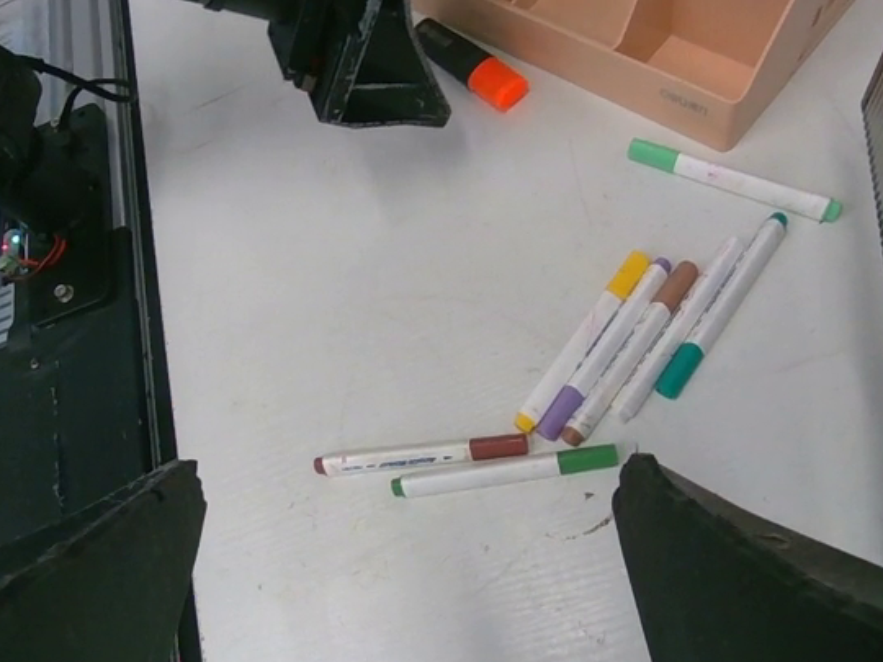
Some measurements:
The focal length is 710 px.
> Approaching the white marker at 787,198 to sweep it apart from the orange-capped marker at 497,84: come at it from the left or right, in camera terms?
Left.
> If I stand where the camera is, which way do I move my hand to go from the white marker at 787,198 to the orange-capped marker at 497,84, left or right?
Left.
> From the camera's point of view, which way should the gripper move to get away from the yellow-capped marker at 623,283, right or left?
Left.
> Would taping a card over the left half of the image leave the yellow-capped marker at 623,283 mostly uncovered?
Yes.
